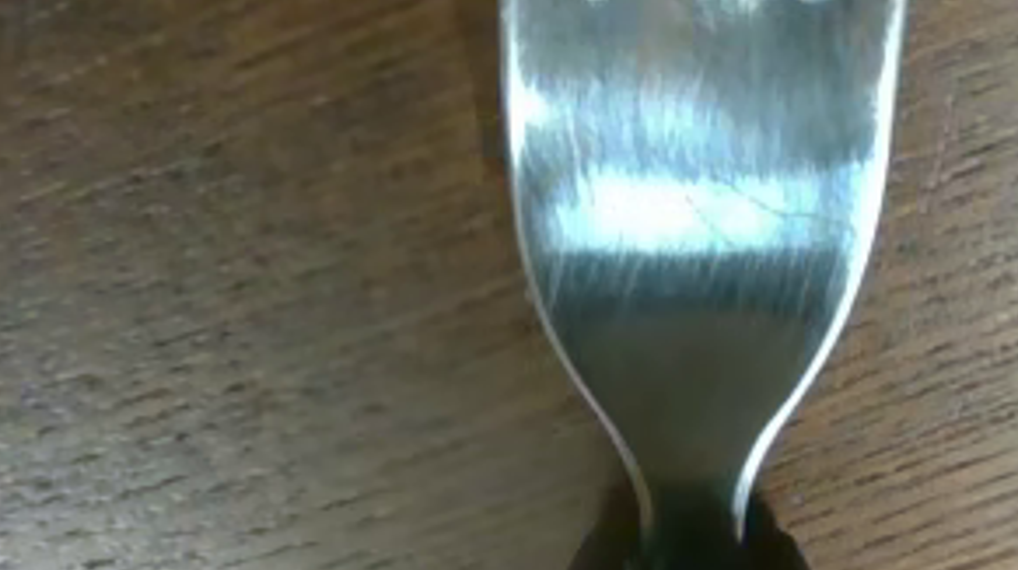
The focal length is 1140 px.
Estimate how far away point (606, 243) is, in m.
0.076
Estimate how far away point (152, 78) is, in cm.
7.6
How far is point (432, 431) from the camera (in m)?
0.087
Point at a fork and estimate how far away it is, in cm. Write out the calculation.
Position in the image: (697, 78)
Endpoints: (512, 171), (883, 171)
Span in the image = 883 − 512 = 371 px
Real span ≈ 2.4 cm
Depth = focal length × real span ÷ span in the image = 1140 × 2.4 ÷ 371 = 7.4 cm
